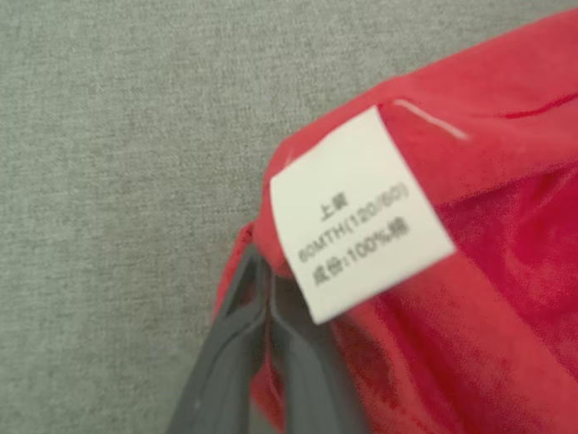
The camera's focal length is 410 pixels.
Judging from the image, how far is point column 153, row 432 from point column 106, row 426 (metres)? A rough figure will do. distance from point column 153, row 432 to point column 106, row 426 is roughly 0.01 metres
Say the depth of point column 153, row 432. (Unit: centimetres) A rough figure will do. The distance between the lens and point column 153, row 432 is 9 centimetres.
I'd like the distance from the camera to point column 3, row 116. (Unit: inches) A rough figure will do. In camera coordinates, point column 3, row 116 has a depth of 4 inches.
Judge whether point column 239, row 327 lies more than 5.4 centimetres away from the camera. Yes
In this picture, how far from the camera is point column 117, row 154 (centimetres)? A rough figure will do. Point column 117, row 154 appears at a camera distance of 11 centimetres.
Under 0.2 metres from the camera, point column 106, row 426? Yes
